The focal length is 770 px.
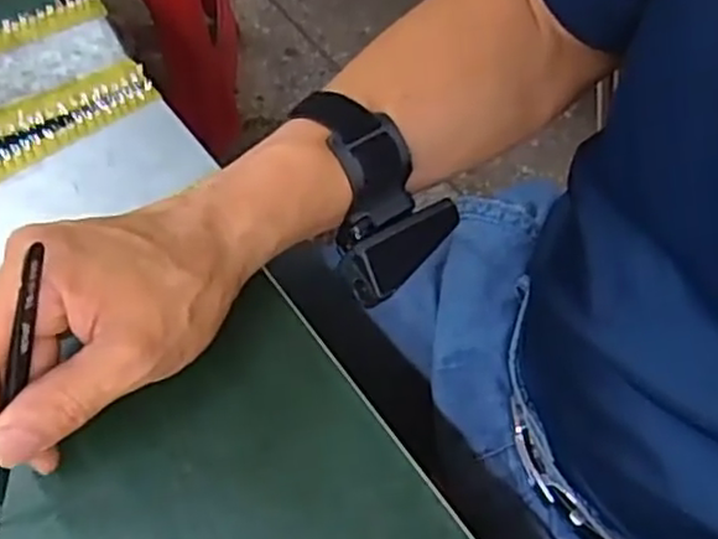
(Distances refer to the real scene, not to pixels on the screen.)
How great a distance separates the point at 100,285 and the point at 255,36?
1.27 m

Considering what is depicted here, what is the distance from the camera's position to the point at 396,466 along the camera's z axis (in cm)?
34.1

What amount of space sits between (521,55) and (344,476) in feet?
0.73

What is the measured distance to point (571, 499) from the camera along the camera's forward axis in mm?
462

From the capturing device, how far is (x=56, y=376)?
291 mm

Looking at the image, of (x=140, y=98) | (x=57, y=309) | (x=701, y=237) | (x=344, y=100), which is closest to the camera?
(x=57, y=309)

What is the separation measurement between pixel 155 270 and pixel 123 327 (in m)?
0.03

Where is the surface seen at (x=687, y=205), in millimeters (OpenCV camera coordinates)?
(137, -27, 326)

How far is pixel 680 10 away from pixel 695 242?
3.75 inches

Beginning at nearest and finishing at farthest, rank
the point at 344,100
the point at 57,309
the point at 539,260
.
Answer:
the point at 57,309 < the point at 344,100 < the point at 539,260

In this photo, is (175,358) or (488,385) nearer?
(175,358)

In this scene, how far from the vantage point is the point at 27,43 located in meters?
0.45

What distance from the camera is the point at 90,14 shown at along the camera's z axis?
46.1 cm

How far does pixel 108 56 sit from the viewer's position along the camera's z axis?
0.44 meters

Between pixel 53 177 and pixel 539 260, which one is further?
pixel 539 260

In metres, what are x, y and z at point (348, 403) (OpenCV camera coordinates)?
(-0.005, 0.062, 0.351)

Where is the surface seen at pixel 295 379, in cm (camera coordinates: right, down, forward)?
(-3.0, 5.1, 35.5)

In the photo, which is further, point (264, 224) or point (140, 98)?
point (140, 98)

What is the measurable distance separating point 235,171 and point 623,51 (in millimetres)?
178

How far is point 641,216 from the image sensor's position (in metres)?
0.37

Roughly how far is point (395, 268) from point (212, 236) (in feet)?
0.33

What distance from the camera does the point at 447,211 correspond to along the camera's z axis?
1.311 feet

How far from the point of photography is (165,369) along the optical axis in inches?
12.06
